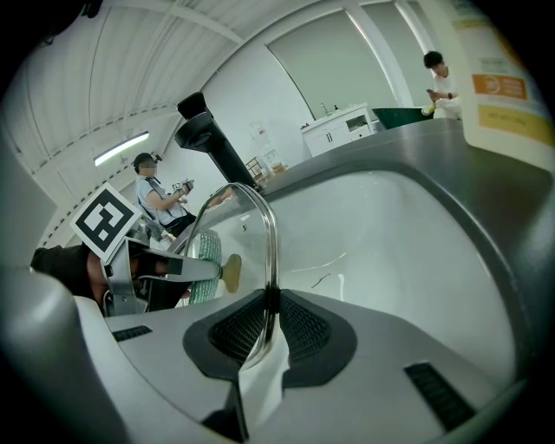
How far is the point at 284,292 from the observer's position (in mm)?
97

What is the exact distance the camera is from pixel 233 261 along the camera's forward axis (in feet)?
0.767

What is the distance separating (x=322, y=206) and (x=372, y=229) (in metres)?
0.068

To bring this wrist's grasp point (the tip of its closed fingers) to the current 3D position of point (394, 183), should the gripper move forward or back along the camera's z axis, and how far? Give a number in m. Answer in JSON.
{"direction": "back", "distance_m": 0.023}

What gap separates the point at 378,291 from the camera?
0.424 ft

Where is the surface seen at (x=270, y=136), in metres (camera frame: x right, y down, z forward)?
(-0.071, -1.595, 2.068)

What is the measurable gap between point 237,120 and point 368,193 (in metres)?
2.818

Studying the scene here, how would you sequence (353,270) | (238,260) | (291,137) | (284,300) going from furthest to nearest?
(291,137) > (238,260) > (353,270) > (284,300)

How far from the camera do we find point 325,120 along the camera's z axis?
4.726ft

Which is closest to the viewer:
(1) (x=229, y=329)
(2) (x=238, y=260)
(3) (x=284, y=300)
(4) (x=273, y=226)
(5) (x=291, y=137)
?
(1) (x=229, y=329)

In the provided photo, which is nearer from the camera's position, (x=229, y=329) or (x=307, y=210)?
(x=229, y=329)

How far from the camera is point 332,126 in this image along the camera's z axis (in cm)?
146.1

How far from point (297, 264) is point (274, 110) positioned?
2.554m

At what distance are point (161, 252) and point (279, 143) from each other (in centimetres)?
250.7

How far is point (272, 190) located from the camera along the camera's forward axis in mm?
189

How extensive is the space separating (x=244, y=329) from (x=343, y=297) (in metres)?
0.140

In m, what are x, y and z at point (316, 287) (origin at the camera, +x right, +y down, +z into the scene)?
(0.064, 0.095, 0.184)

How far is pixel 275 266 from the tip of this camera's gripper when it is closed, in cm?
1.9

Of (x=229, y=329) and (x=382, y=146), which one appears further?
(x=382, y=146)

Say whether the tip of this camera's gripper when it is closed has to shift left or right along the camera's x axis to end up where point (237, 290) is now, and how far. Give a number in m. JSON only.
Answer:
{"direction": "left", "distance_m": 0.062}

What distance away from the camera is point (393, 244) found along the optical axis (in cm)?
12.7

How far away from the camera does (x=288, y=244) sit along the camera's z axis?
0.206m

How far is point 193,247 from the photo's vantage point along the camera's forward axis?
1.001 feet

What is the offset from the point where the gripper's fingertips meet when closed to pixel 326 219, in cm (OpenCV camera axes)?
(7.5, -6.1, 5.9)

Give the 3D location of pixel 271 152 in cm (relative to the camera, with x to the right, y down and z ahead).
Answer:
(-5.4, -127.9, 209.1)

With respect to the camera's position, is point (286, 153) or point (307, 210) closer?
point (307, 210)

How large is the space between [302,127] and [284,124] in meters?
0.460
